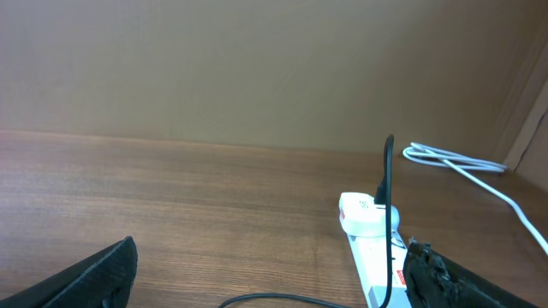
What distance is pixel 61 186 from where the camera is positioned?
0.45 m

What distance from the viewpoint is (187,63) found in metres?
0.57

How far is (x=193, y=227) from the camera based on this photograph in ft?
1.26

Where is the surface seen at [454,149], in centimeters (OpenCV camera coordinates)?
(43.6, -0.9, 65.7)

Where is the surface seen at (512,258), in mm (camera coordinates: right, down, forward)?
(324, 142, 369)

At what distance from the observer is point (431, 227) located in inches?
16.48

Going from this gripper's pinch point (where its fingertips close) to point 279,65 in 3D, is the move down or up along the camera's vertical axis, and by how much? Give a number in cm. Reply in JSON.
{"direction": "up", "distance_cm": 21.6}

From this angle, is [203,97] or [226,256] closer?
[226,256]

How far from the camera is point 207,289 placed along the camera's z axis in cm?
29.5

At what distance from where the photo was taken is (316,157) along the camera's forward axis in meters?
0.62

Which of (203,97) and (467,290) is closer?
(467,290)

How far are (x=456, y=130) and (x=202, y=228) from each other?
0.60 m

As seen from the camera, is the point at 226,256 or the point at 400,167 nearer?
the point at 226,256

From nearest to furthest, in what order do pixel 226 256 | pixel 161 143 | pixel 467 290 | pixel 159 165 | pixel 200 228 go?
pixel 467 290
pixel 226 256
pixel 200 228
pixel 159 165
pixel 161 143

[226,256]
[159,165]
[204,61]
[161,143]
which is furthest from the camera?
[161,143]

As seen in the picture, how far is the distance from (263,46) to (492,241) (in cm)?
50.7

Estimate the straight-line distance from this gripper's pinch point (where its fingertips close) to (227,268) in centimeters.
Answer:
25.3

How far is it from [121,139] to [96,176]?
173mm

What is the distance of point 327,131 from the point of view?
2.093 feet

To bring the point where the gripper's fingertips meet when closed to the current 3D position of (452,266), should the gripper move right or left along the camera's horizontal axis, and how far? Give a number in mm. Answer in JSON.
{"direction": "right", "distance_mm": 49}

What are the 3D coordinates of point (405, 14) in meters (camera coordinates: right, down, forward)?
(0.259, -0.269, 0.532)

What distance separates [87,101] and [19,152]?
160 millimetres

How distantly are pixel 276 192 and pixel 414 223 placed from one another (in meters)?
0.22

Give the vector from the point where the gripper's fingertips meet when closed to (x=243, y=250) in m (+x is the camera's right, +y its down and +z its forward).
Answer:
(-0.035, 0.088, 0.256)

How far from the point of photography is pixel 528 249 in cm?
39.0

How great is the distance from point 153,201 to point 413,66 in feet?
1.84

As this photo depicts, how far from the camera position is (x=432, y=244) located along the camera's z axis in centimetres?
38.5
